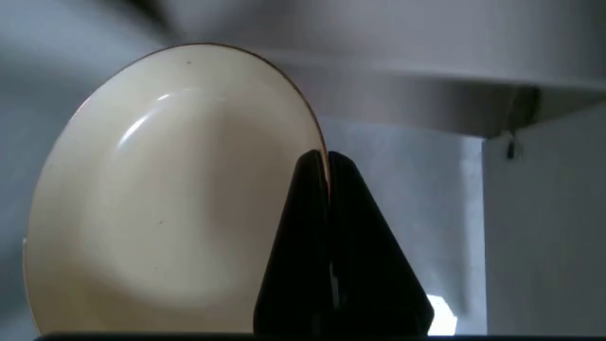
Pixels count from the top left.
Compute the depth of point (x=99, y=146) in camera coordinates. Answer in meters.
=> Point (x=99, y=146) appears at a camera distance of 0.180m.
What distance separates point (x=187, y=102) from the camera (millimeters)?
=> Point (x=187, y=102) lies at roughly 184mm from the camera.
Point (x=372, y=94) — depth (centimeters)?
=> The camera is separated from point (x=372, y=94) by 60.3cm.
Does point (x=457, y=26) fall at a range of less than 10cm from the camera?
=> No.
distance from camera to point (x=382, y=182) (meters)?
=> The camera sees point (x=382, y=182) at a depth of 0.687m.
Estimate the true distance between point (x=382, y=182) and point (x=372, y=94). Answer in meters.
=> Point (x=372, y=94) lies at a distance from point (x=382, y=182) of about 0.198m.
